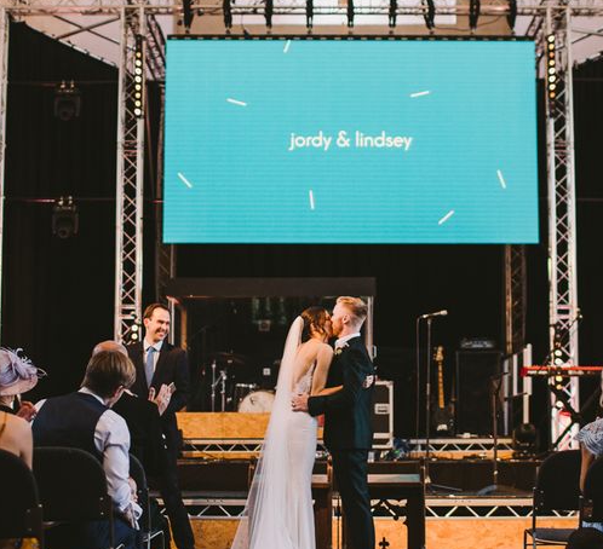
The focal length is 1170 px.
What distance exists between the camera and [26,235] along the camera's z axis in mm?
12693

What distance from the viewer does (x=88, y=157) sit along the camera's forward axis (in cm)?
1309

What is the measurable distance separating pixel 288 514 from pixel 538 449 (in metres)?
5.91

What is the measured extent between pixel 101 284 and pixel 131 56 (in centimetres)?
258

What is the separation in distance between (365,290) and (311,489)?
585cm

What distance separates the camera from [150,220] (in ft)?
45.1

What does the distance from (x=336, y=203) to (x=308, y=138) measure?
748 millimetres

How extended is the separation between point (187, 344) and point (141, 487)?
25.1 feet

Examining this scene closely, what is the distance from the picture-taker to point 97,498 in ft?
14.7

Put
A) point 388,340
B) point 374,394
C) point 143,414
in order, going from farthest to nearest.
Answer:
point 388,340 > point 374,394 > point 143,414

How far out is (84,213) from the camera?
13039mm

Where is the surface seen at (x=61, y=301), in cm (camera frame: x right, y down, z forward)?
(-265, 30, 1289)

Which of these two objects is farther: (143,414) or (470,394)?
(470,394)

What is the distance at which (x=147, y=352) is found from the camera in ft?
26.3

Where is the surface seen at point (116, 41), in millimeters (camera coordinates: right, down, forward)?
(-2202, -2779, 13862)

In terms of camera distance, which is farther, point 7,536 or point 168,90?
point 168,90

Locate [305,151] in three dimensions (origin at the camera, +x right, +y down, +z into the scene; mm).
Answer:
(44, -1278, 12104)

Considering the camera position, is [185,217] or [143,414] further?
[185,217]

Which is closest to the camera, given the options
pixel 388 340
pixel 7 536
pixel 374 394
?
pixel 7 536

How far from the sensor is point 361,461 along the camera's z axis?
6.64m

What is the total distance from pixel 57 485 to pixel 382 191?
7982mm

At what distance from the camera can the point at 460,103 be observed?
12.2 metres

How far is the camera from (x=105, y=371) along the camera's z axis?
4892 mm
